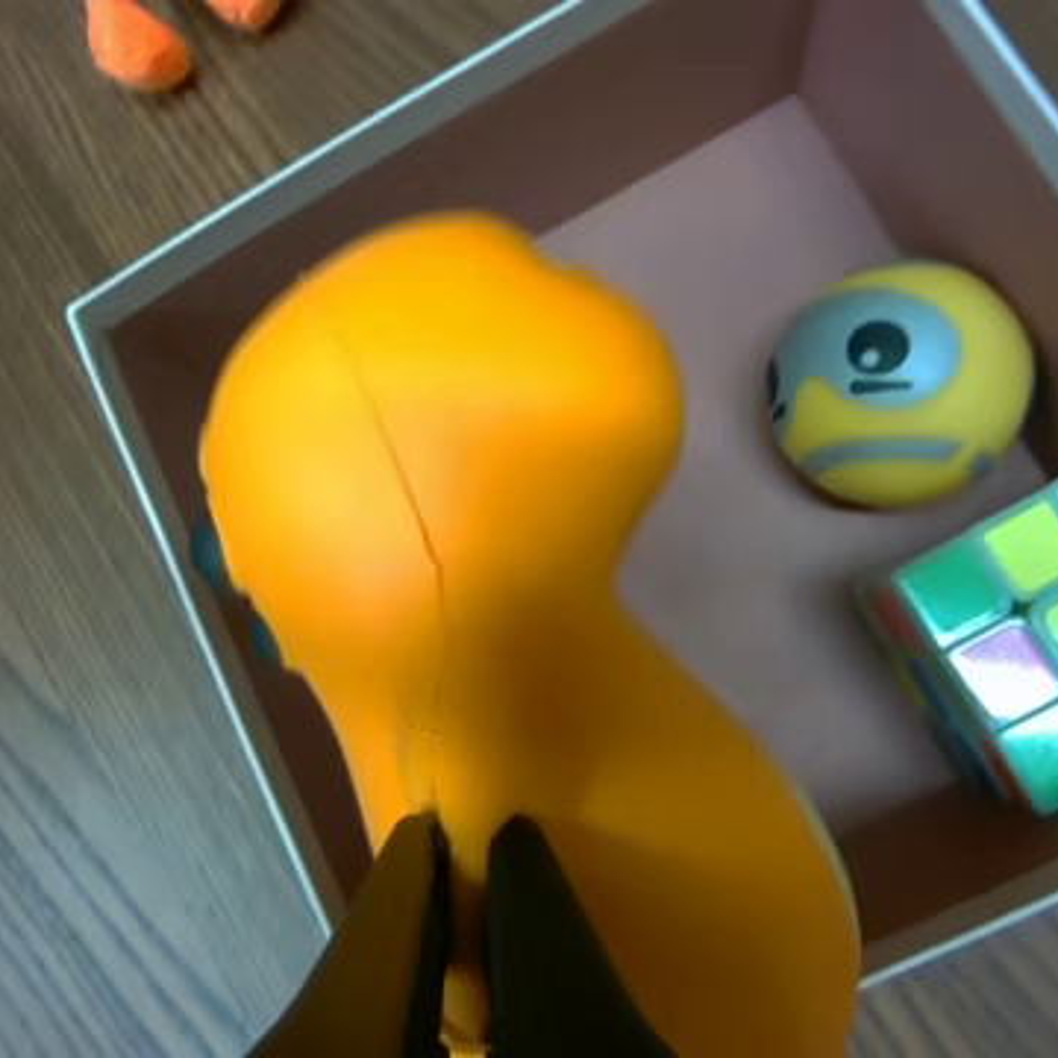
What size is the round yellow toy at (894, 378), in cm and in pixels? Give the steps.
Real size ≈ 5.3 cm
Edge pixels: (816, 300), (986, 470)
Size in pixels = √((986 - 816)² + (470 - 300)²) = 240 px
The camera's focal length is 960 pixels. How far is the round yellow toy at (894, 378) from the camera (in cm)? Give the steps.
Depth = focal length · real size / size in pixels = 960 · 5.3 / 240 = 21.2 cm
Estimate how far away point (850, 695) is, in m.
0.251
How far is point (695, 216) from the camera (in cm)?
27.6
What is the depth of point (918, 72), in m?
0.204
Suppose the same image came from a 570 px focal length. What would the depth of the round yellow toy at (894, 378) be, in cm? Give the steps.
Depth = focal length · real size / size in pixels = 570 · 5.3 / 240 = 12.6 cm
